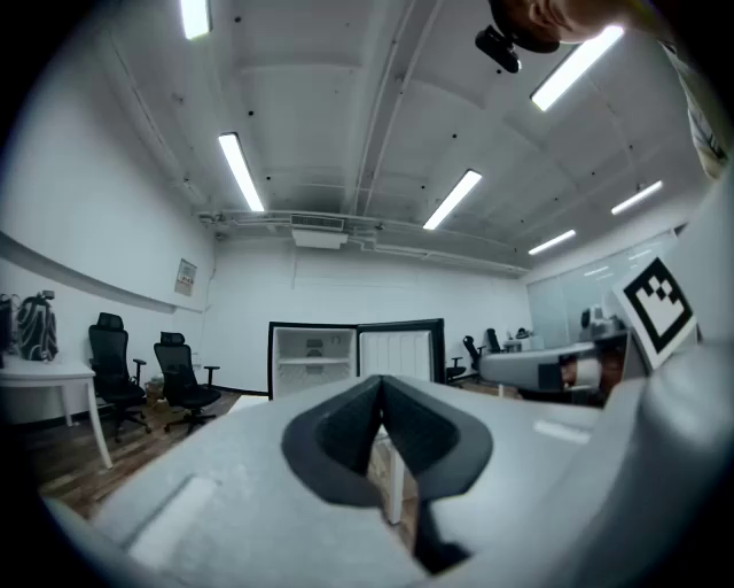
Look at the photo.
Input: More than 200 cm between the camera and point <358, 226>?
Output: yes
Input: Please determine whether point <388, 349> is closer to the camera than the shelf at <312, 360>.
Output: yes
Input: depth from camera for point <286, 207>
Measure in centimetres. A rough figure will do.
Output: 288 cm
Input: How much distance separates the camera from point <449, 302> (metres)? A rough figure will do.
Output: 3.81 m
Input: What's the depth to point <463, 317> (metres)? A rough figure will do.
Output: 3.83 m
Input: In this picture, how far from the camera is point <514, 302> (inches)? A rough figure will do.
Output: 171 in
